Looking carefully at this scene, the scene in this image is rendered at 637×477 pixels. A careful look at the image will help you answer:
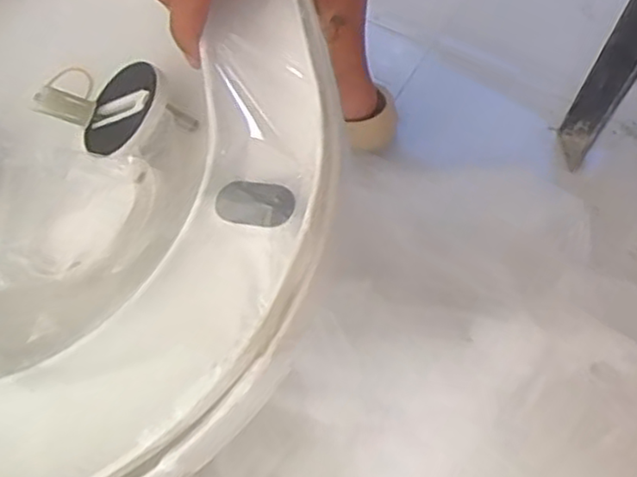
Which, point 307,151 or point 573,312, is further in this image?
point 573,312

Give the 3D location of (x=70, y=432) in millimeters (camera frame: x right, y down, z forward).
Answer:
(-96, 74, 298)

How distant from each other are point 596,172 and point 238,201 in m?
0.567

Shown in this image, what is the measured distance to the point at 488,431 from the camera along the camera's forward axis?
1.736ft

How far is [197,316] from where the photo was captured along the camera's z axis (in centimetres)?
30.1

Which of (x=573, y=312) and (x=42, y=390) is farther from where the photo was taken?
(x=573, y=312)

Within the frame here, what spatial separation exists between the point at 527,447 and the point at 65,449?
0.347 m

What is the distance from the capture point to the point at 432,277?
61.4 centimetres

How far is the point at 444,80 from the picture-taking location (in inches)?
31.83

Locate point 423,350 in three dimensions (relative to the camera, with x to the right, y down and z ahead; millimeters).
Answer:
(88, 88, 570)

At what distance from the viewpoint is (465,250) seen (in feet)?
2.103

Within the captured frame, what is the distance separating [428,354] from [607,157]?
358mm

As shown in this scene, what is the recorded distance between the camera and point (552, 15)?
2.799 feet

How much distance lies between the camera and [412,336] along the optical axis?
57.9 centimetres

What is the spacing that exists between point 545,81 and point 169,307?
64.4 cm

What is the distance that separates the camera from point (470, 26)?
33.53 inches

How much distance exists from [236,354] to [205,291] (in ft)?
0.101

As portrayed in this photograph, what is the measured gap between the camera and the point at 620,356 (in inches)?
21.79

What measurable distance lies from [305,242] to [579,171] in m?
0.532

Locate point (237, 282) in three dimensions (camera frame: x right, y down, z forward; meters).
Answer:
(-0.033, 0.017, 0.302)
